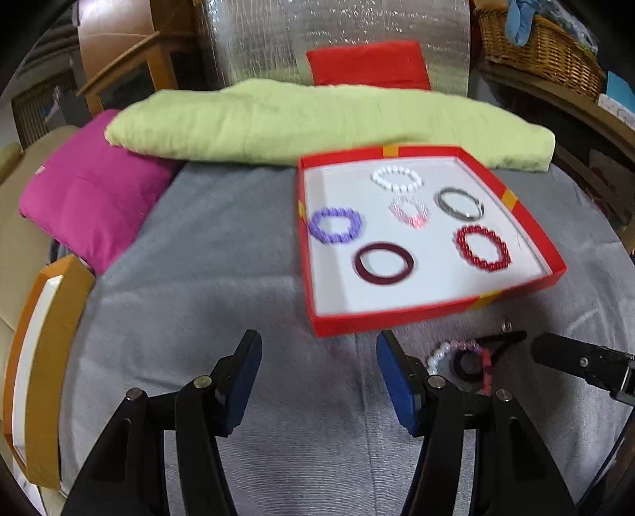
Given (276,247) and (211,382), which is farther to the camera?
(276,247)

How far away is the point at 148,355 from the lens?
182mm

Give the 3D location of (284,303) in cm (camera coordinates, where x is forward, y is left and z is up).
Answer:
(20.6, 2.8, -2.7)

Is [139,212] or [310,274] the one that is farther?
[139,212]

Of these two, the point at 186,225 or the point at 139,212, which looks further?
the point at 139,212

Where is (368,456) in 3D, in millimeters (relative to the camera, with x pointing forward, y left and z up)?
(121, -33, -119)

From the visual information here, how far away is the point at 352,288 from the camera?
0.664 feet

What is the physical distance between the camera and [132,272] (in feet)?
0.847

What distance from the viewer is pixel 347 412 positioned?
14.2 cm

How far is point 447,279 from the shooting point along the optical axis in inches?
7.64

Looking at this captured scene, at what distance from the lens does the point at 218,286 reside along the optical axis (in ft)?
0.741

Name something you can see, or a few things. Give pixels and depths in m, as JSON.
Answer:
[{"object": "red tray", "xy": [433, 314], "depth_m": 0.166}]

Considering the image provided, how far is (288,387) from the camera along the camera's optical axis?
15.8 cm

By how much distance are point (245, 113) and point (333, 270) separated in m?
0.279

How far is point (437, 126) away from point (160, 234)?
1.580 ft

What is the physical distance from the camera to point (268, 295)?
21.3cm

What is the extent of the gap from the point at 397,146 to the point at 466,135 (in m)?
0.153

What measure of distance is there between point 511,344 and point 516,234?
150 millimetres
